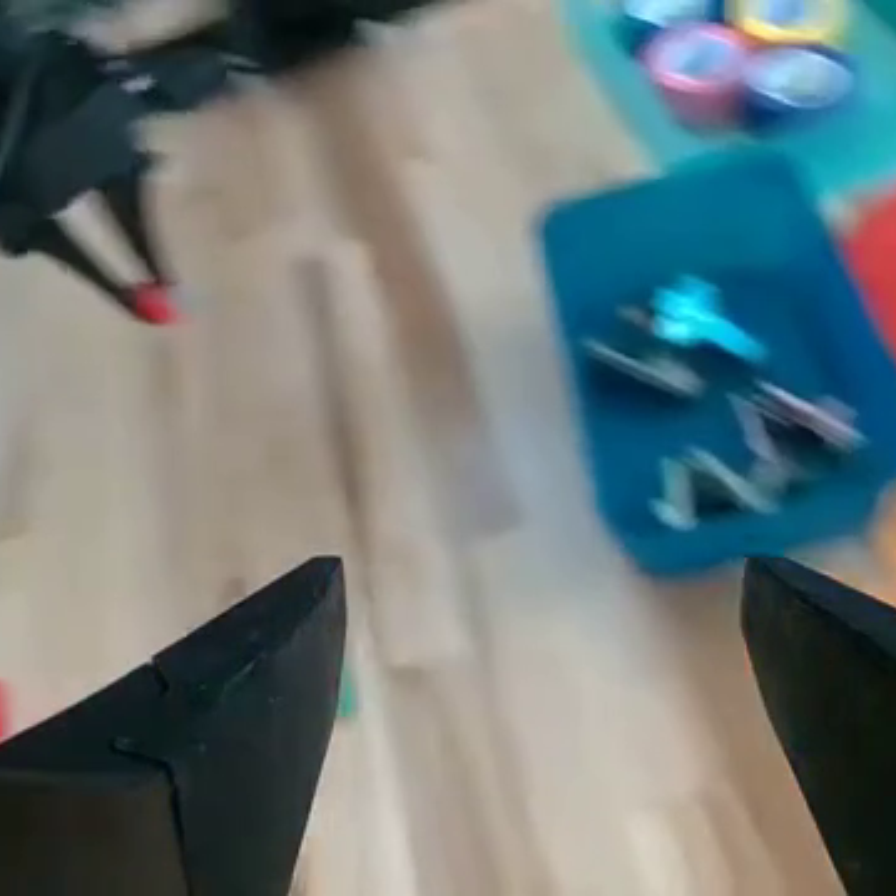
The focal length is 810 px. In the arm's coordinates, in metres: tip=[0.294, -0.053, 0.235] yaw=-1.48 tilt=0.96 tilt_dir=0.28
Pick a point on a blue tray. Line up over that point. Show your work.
Blue tray: at (718, 222)
Where the gripper would land: (670, 838)
Gap right in the picture ~ 0.061 m
Gap up in the picture ~ 0.283 m
Picture right, in the arm's axes = (cos(yaw), sin(yaw)) = (cos(-1.48), sin(-1.48)) = (0.091, -0.996)
Picture up, in the arm's axes = (-sin(yaw), cos(yaw)) = (0.996, 0.091)
Move = gap right * picture right + gap up * picture up = 0.061 * (0.091, -0.996) + 0.283 * (0.996, 0.091) = (0.287, -0.035) m
Goal = tip + move = (0.294, -0.053) + (0.287, -0.035) = (0.581, -0.088) m
Distance to move = sqrt(0.287**2 + (-0.035)**2) = 0.289 m
Already lined up (within 0.02 m)? 0.289 >= 0.02, so no
